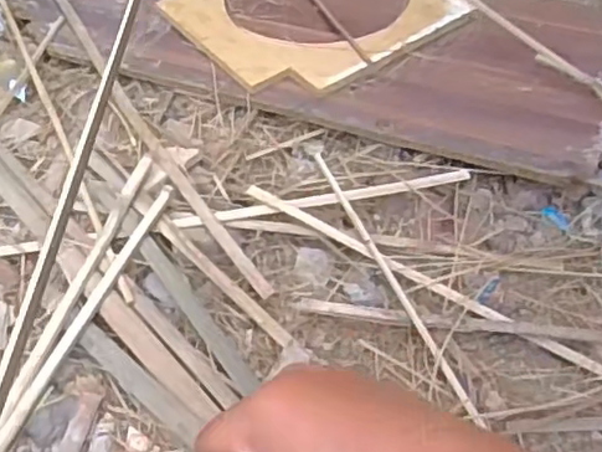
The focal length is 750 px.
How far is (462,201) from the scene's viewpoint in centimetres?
106.5

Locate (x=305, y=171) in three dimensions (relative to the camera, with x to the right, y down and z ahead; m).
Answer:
(0.005, -0.082, 1.129)

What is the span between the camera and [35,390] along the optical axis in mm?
880

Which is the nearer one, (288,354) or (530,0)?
(288,354)

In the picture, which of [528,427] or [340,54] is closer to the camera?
[528,427]

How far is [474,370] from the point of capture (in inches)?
37.12

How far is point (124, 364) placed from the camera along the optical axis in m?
0.916

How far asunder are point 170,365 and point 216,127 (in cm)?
41.7

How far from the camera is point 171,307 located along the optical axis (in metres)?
0.987

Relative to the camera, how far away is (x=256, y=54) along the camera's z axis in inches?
47.10

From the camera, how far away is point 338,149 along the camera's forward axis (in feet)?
3.758

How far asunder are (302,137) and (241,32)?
0.229 meters

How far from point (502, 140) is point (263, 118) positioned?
1.153ft

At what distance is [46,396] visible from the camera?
0.880 m

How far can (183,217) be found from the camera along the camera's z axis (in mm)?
1046

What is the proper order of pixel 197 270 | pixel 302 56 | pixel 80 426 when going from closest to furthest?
pixel 80 426 → pixel 197 270 → pixel 302 56

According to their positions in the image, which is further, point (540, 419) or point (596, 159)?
point (596, 159)

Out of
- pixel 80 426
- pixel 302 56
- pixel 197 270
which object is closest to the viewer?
pixel 80 426

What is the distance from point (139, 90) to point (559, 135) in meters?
0.651

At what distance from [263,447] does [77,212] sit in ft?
2.525

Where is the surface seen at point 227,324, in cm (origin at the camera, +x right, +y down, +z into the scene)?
(-9.5, 12.4, 95.5)

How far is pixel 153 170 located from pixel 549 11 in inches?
27.72

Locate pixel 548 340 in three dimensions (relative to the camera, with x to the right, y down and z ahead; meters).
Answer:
(0.293, 0.136, 0.953)
